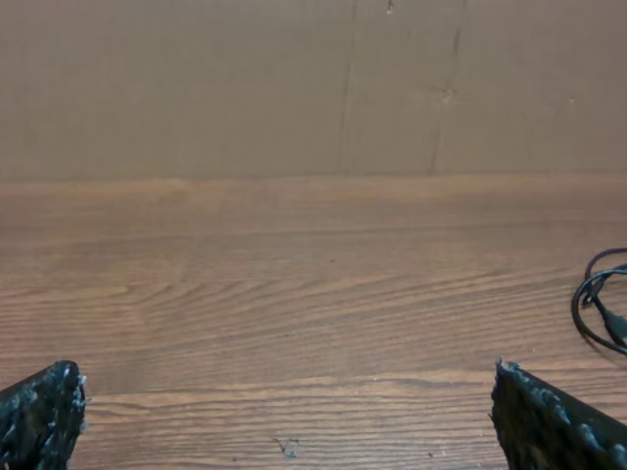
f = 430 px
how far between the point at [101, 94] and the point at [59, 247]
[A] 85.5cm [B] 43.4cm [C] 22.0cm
[C]
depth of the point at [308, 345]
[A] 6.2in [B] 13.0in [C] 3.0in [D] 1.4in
[B]
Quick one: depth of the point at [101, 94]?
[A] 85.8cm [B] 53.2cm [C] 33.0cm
[B]
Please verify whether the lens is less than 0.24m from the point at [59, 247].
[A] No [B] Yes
[A]
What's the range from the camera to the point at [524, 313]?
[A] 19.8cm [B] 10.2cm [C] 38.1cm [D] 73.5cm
[C]
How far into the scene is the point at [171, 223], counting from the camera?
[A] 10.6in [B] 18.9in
[B]
